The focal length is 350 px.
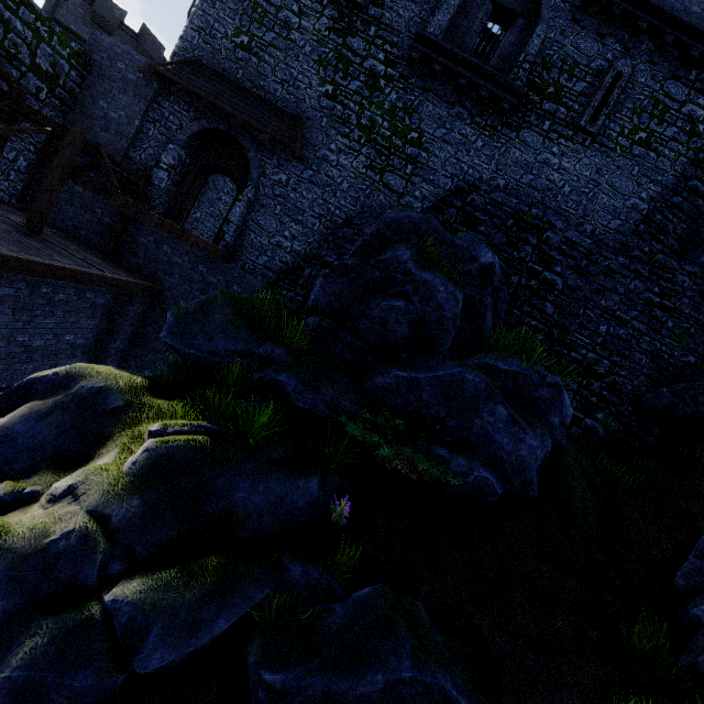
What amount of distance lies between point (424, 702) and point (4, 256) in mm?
10878

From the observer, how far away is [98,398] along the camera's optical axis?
247 inches

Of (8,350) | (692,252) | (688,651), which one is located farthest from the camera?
(692,252)

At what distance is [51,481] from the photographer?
5.46m

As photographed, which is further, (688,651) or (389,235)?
(389,235)

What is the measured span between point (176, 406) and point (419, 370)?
5.16m

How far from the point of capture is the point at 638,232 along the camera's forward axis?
12445 mm

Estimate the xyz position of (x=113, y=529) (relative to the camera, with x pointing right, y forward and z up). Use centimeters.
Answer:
(-332, 490, -247)

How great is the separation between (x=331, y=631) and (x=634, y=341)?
12.9 meters

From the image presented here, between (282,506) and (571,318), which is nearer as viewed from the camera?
(282,506)

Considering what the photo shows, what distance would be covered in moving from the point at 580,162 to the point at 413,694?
50.9 feet

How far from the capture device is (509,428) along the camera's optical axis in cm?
777

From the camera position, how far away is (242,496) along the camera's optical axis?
5848 mm

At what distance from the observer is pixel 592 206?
12547 mm

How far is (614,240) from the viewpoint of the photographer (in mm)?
12586

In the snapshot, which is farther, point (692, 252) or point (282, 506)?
point (692, 252)

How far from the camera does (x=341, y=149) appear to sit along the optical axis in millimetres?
12773

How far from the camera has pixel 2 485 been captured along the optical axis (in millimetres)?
5332

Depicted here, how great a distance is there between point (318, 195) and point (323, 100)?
333 cm

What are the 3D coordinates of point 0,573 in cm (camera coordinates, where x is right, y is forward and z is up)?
(-423, 423, -267)

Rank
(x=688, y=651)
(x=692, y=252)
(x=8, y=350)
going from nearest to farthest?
(x=688, y=651) → (x=8, y=350) → (x=692, y=252)

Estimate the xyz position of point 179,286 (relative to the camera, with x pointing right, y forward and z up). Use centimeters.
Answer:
(-646, 1320, 245)

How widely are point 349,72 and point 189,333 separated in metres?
11.2
